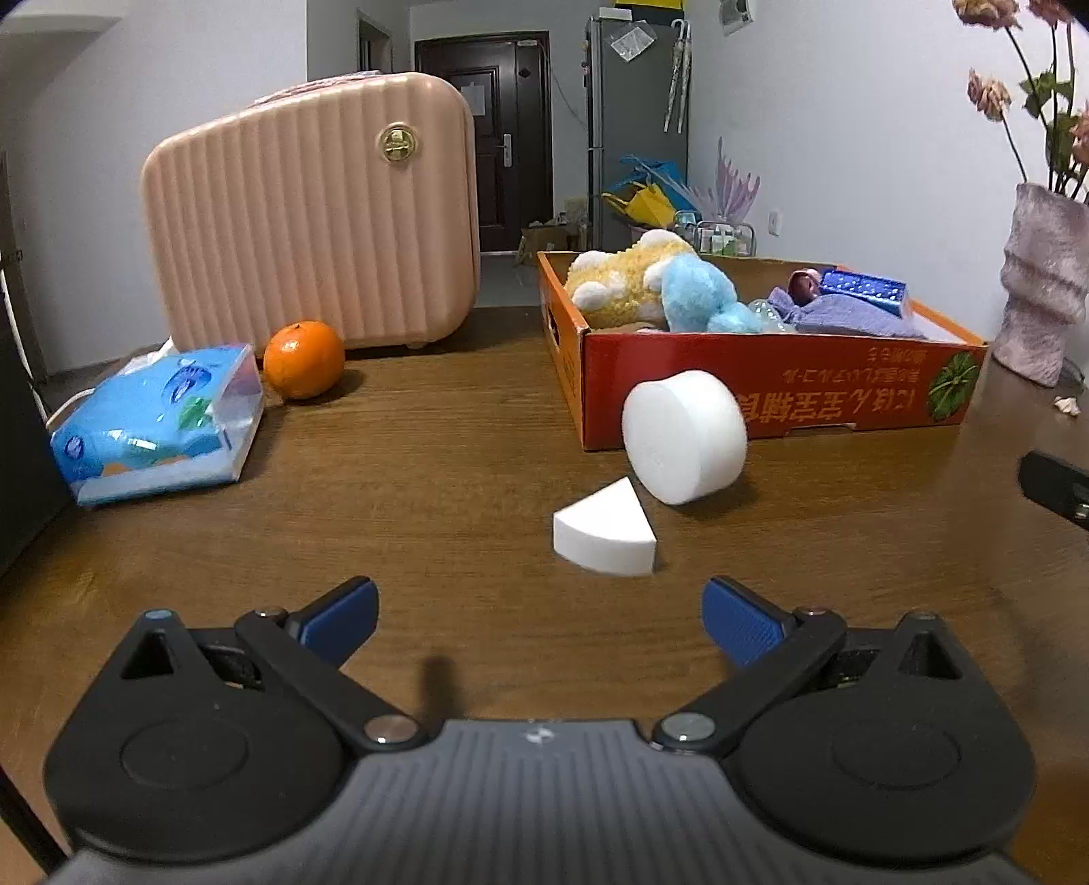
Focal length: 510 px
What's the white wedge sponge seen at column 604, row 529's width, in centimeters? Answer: 3.9 centimeters
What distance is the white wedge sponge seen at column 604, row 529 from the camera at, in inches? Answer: 7.8 inches
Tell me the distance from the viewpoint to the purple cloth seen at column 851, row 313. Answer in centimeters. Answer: 28.9 centimeters
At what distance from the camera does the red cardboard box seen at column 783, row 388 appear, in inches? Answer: 10.6 inches
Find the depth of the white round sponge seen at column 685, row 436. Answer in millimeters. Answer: 210 millimeters
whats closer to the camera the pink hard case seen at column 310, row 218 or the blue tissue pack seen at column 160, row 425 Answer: the blue tissue pack
